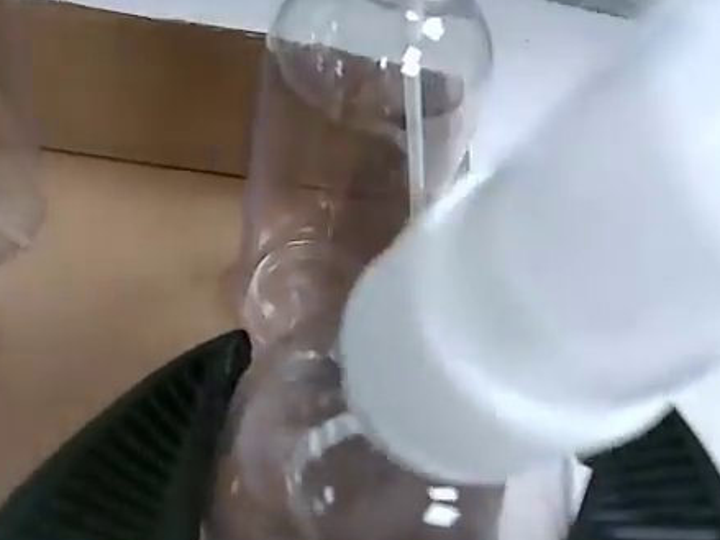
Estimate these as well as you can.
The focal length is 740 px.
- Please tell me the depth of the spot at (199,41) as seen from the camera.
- About 19 cm
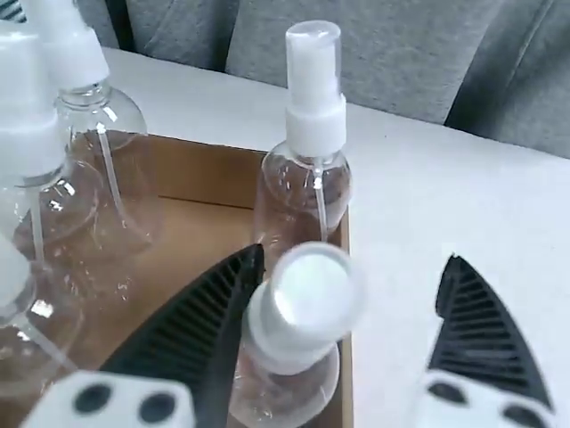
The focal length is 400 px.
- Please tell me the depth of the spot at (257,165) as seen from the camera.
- About 25 cm
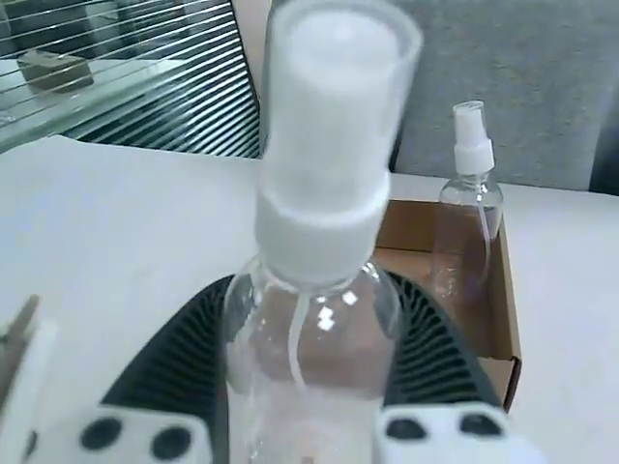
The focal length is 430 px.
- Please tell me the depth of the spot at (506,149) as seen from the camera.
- About 42 cm
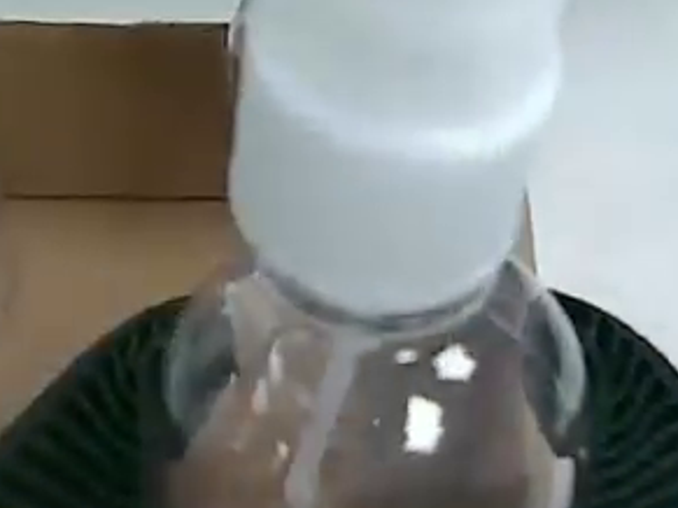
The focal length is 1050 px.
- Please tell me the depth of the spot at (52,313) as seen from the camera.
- About 25 cm
